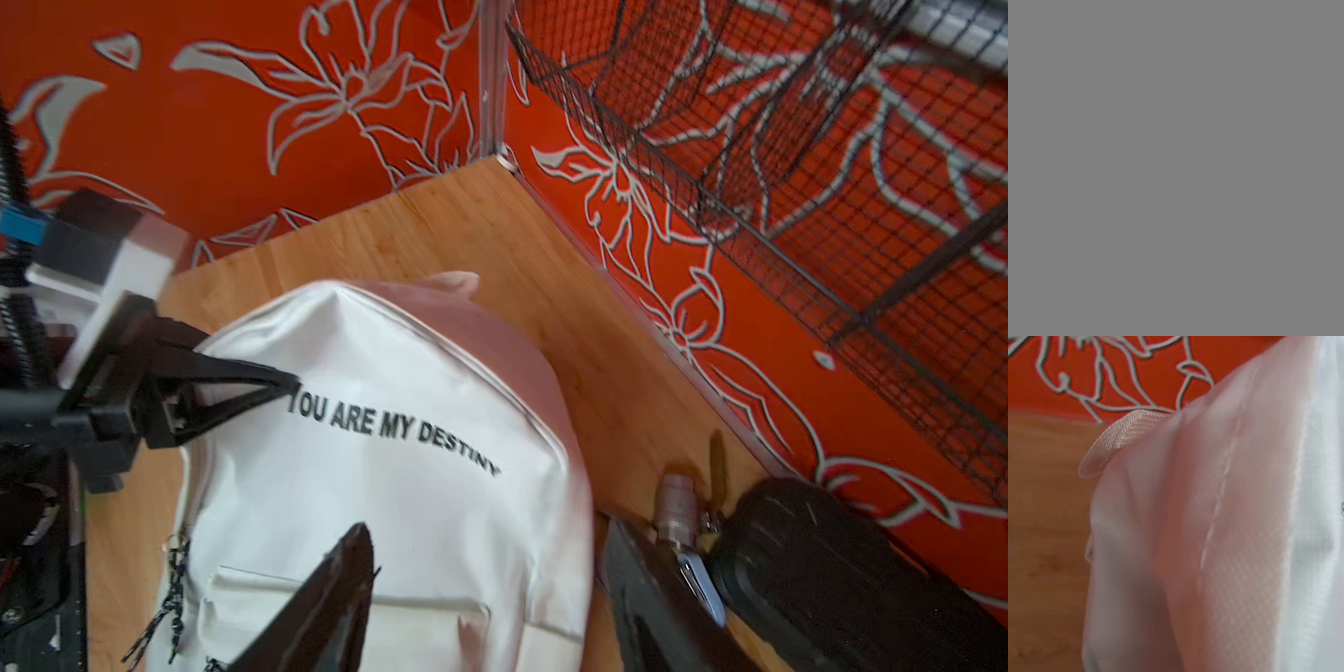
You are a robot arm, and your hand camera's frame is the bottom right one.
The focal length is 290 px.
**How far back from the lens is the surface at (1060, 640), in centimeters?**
29.5 centimeters.

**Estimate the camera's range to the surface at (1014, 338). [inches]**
17.7 inches.

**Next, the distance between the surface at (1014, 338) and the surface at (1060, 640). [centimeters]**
37.9 centimeters.

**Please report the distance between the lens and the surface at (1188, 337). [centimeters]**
44.8 centimeters.

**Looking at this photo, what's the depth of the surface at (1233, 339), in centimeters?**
45.0 centimeters.

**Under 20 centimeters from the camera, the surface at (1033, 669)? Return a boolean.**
False

